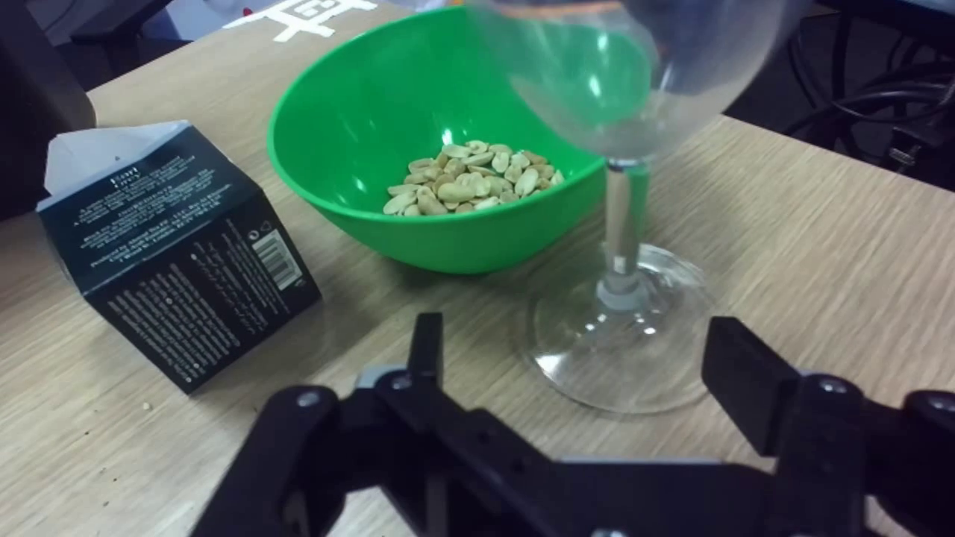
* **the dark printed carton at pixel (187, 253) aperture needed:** 7 centimetres
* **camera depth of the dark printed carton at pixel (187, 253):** 20 centimetres
